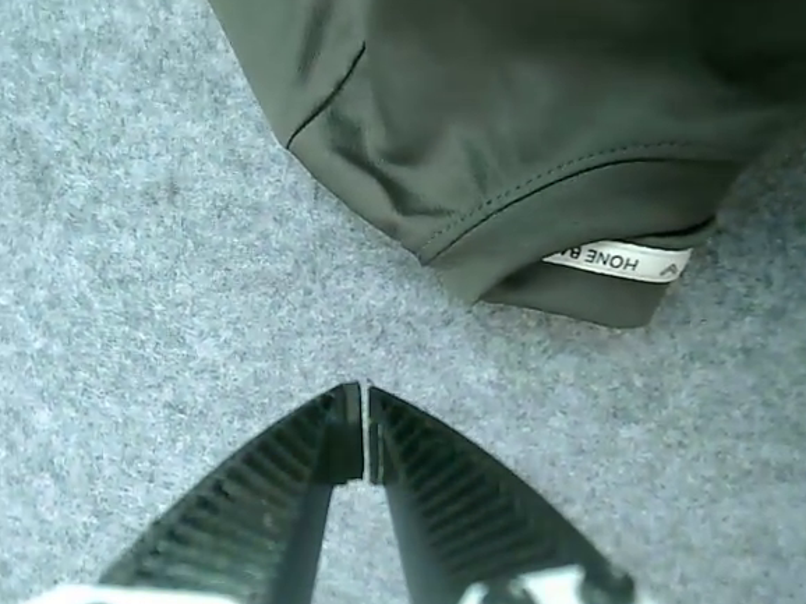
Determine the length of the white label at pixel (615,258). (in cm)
3.3 cm.
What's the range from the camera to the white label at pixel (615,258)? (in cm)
16.8 cm.
